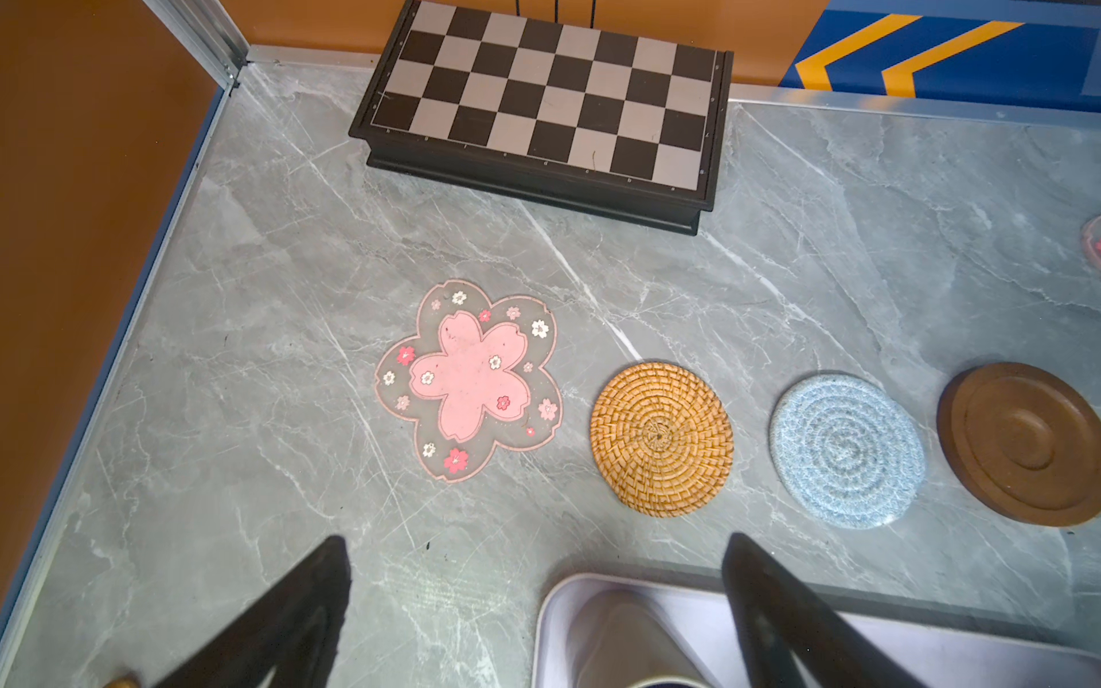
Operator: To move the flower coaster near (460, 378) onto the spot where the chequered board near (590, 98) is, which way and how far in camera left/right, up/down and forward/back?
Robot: Right: 11.0 cm, up: 22.9 cm, forward: 2.6 cm
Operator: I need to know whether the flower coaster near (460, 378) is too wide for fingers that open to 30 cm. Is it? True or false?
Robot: False
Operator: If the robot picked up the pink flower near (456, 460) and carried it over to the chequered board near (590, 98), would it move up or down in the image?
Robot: Up
